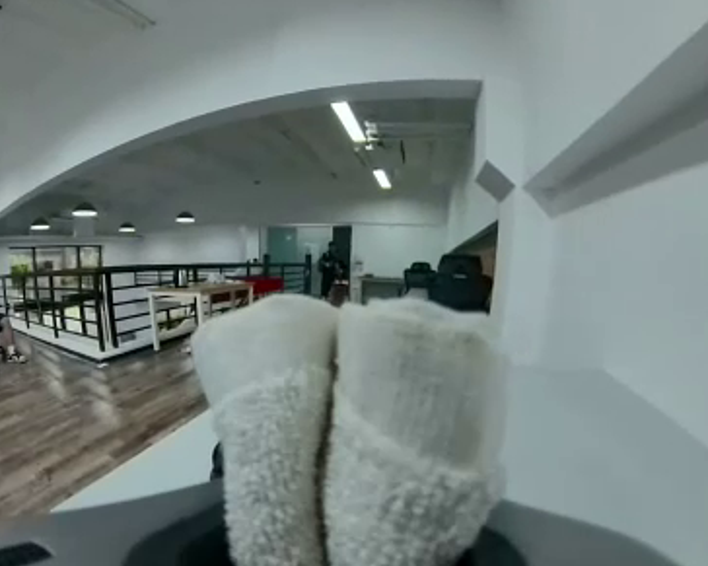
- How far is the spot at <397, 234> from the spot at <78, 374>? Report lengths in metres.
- Around 5.46 metres, point to point.
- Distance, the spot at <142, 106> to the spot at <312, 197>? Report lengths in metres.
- About 3.67 metres.
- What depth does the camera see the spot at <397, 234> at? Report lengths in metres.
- Looks like 5.81 metres.
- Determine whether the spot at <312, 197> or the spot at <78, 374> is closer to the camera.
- The spot at <78, 374>.
